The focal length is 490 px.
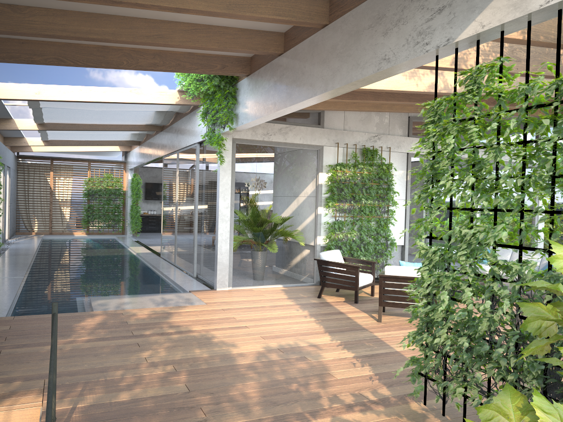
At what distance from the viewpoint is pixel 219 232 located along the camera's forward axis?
8424 millimetres

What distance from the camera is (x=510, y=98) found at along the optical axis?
10.2 ft

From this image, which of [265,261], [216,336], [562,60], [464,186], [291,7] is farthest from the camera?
[265,261]

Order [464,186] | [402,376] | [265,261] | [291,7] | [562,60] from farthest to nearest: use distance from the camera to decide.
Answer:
[265,261] → [562,60] → [291,7] → [402,376] → [464,186]

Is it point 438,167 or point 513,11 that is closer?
point 513,11

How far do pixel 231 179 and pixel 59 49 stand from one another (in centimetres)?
340

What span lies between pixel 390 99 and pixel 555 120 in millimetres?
5522

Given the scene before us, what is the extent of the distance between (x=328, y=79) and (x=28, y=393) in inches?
153

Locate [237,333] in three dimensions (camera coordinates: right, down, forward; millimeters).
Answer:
(-519, 1442, 5720)

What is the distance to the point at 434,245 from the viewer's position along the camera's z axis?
3.69 meters

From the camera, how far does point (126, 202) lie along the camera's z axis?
20.5 metres

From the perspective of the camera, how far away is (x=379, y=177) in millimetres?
9615

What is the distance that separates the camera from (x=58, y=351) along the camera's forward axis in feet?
16.0

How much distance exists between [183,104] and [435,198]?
22.4ft

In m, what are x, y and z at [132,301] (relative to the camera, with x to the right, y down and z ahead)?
(-2.23, 1.37, 7.33)

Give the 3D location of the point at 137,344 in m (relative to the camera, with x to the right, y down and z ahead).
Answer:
(-1.53, 1.42, 5.18)

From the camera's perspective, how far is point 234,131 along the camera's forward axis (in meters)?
8.03

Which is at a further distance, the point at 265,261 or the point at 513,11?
the point at 265,261

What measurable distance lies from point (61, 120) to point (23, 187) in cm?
976

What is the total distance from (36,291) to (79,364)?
4.46m

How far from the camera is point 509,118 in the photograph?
11.3 meters

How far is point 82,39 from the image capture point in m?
5.22

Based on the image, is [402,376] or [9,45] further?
[9,45]
